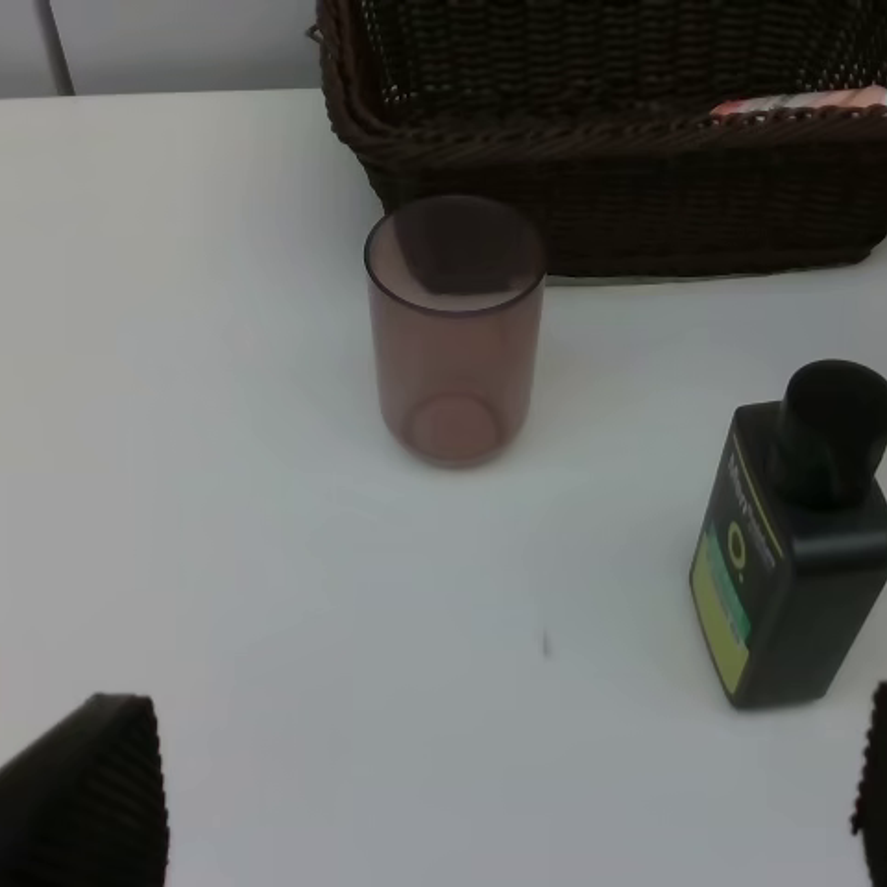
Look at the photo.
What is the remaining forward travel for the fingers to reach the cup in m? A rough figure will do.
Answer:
0.29m.
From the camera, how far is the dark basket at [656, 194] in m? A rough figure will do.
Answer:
0.50m.
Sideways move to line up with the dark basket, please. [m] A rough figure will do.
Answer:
Right 0.08m.
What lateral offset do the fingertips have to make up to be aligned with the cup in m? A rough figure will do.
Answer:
Left 0.01m.
